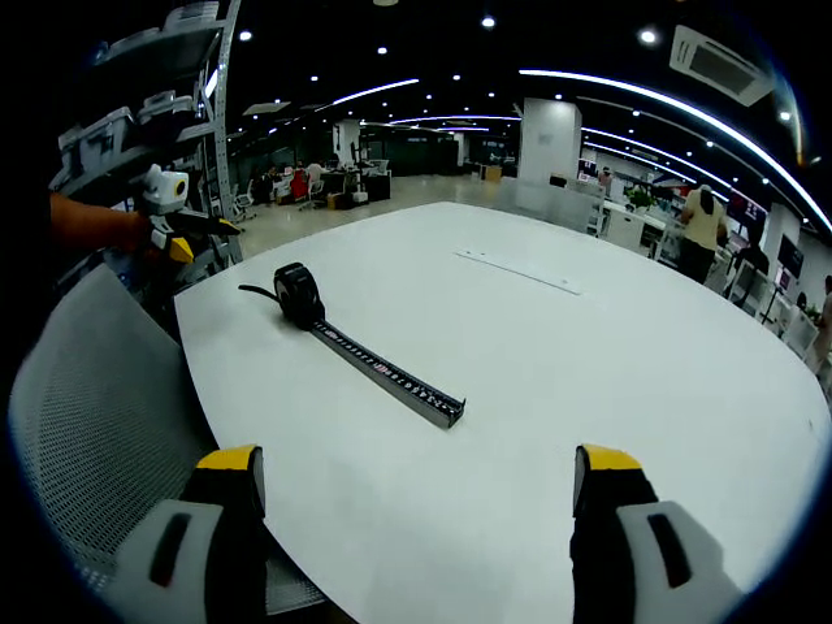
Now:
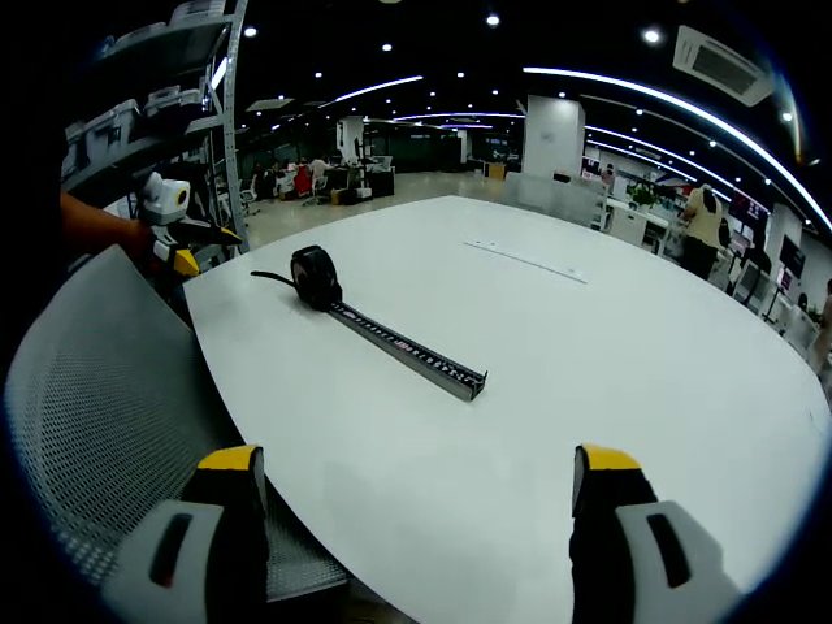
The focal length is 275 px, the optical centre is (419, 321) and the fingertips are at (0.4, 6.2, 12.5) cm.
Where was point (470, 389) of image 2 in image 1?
[447, 417]
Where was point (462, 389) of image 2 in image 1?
[439, 416]
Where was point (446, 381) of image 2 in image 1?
[424, 408]
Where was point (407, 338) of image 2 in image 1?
[387, 361]
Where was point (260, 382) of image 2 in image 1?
[242, 403]
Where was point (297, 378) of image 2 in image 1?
[277, 401]
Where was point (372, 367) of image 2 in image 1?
[352, 391]
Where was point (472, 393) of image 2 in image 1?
[449, 421]
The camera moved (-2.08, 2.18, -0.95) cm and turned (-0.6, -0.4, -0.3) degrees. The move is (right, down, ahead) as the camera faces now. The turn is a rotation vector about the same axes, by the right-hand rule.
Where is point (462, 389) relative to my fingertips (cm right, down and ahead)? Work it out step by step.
Same point in image 1: (439, 416)
Lens distortion: too large to triangulate
Depth ≈ 26.1 cm
Right of the camera = (x - centre x) · depth / focal length = (462 - 419) · 26.1 / 275 = 4.1 cm
Down from the camera = (y - centre y) · depth / focal length = (389 - 321) · 26.1 / 275 = 6.5 cm
From the fingertips = (right, down, depth) - fingertips = (4.1, 6.5, 26.1) - (0.4, 6.2, 12.5) = (3.7, 0.3, 13.6) cm
If I closed now, would that point be between the fingertips? no
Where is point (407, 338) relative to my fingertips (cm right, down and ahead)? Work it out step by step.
Same point in image 1: (387, 361)
Lens distortion: small
Without the rotation = (387, 361) rotated by (0.6, 0.4, 0.3) degrees = (389, 358)
Shift in y = 358 - 338 = 20 px
Pixels from centre = 358 - 321 = 37 px
Depth = (focal length · move down - pixels from centre · move ahead) / shift = (275 · 2.18 - 37 · (-0.95)) / 20 = (599.5 - (-35.15)) / 20 = 634.65 / 20 = 31.7 cm
Right of the camera = (x - centre x) · depth / focal length = (407 - 419) · 31.7 / 275 = -1.4 cm
Down from the camera = (y - centre y) · depth / focal length = (338 - 321) · 31.7 / 275 = 2.0 cm
From the fingertips = (right, down, depth) - fingertips = (-1.4, 2.0, 31.7) - (0.4, 6.2, 12.5) = (-1.8, -4.2, 19.2) cm
If I closed now, would that point be between the fingertips? no
